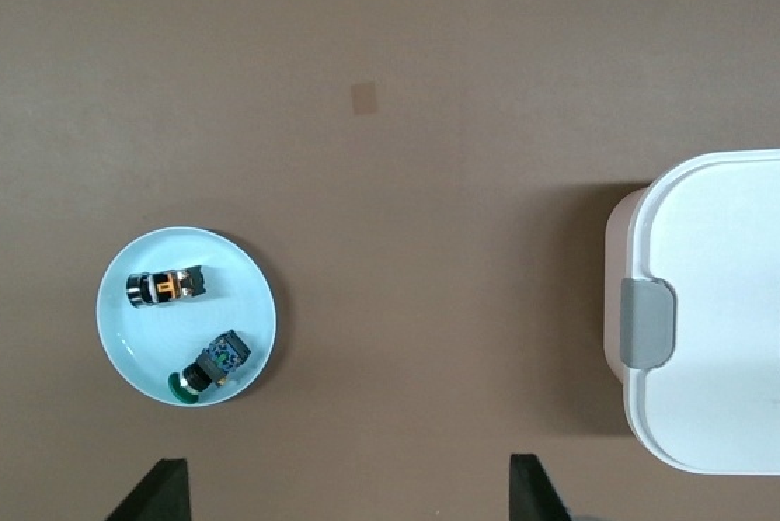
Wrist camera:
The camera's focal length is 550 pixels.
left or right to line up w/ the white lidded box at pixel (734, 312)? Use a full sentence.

Aligning the TCP with the white lidded box at pixel (734, 312) requires a shift to the right.

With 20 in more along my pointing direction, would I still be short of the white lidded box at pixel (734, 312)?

nope

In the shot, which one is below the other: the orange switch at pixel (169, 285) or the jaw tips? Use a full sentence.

The jaw tips appear below the orange switch at pixel (169, 285) in the shot.

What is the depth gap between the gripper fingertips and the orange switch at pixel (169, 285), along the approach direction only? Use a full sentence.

Along the gripper's pointing direction, the orange switch at pixel (169, 285) lies ahead of the fingertips by 0.36 m.

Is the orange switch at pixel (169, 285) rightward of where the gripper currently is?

nope

